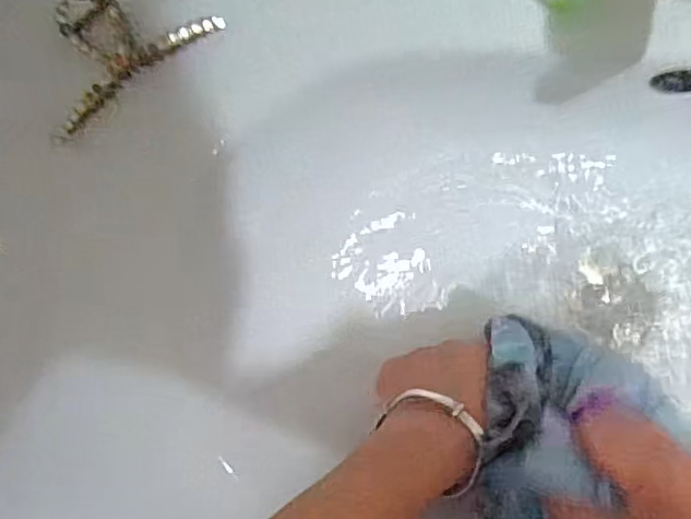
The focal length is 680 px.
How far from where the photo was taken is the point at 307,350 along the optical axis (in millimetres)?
443

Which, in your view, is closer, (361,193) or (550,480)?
(550,480)

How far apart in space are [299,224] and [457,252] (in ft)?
0.37

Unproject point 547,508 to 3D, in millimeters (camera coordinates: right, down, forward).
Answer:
(100, 123, 341)

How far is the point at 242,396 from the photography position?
41.9 centimetres

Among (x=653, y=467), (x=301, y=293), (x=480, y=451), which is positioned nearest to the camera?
(x=653, y=467)

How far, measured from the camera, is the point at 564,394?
39.3 centimetres

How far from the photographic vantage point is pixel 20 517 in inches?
14.73

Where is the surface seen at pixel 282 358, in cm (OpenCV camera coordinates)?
(-4.0, 6.3, 43.4)

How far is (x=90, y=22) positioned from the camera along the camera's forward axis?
0.36 metres

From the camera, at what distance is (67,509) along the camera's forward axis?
38.3cm

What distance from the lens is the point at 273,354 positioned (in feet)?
1.41

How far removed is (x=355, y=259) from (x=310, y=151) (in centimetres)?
7.7

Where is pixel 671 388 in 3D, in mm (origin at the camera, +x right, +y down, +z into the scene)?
(219, 87, 463)

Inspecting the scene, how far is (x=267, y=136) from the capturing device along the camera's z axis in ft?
1.34

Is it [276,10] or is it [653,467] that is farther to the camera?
[276,10]

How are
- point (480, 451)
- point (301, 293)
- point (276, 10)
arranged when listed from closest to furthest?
point (480, 451) < point (276, 10) < point (301, 293)

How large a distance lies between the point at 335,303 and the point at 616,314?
7.58 inches

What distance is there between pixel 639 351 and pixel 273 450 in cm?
25.4

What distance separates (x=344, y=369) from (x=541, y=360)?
0.13m

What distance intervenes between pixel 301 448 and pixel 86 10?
282 mm

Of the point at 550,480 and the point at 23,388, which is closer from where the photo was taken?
the point at 550,480

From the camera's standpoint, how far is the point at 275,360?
43.2 centimetres
